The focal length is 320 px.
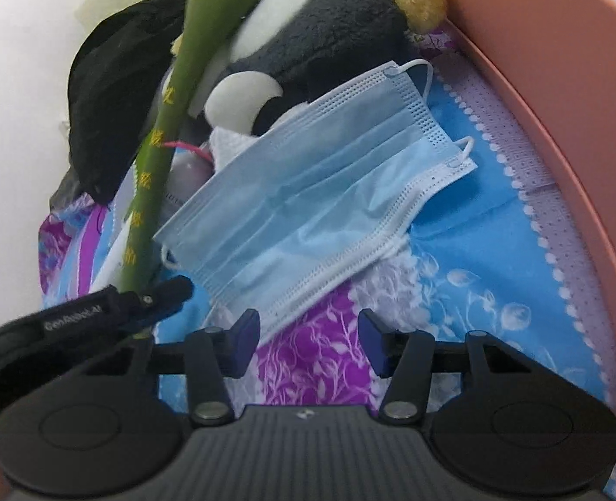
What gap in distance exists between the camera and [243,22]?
0.216 m

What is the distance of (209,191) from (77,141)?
1.562ft

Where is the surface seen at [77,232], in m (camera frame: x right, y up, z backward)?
(-0.540, 0.037, -0.618)

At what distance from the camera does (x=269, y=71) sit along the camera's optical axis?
0.194 metres

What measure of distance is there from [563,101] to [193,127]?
0.279 metres

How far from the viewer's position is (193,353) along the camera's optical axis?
0.266 ft

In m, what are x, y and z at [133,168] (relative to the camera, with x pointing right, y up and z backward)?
(-0.285, 0.131, -0.461)

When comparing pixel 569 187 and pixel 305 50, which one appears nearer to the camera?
pixel 569 187

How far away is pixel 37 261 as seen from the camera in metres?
1.080

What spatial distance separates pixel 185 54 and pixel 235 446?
11.16 inches

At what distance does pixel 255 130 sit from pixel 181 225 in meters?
0.075

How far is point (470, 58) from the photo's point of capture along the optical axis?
0.185 m

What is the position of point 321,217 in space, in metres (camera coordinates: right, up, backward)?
(0.008, 0.020, -0.192)

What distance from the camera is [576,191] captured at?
0.104 m

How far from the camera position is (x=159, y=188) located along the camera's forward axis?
258mm

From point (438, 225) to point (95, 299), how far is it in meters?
0.189

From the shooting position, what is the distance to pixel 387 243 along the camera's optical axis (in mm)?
180

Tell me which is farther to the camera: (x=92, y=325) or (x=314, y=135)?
(x=314, y=135)

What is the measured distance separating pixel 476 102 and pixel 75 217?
779 millimetres

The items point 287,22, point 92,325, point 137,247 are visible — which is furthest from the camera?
point 137,247

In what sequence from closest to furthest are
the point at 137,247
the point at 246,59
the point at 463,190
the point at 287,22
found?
the point at 463,190 → the point at 287,22 → the point at 246,59 → the point at 137,247

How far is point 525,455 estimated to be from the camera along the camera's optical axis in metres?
0.038

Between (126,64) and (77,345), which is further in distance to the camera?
(126,64)
